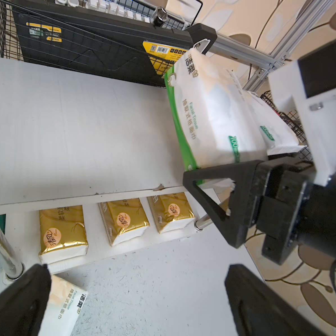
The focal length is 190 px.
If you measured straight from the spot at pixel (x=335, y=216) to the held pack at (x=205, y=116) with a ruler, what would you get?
roughly 119 mm
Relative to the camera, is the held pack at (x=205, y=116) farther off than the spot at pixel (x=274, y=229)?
Yep.
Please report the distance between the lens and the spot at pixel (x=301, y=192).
It's about 143 mm away.
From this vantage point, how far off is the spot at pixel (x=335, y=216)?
That's 142 mm.
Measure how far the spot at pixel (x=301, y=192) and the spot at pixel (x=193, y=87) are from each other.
Roughly 131 mm.
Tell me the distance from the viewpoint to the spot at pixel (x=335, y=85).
I'd say 145 mm.
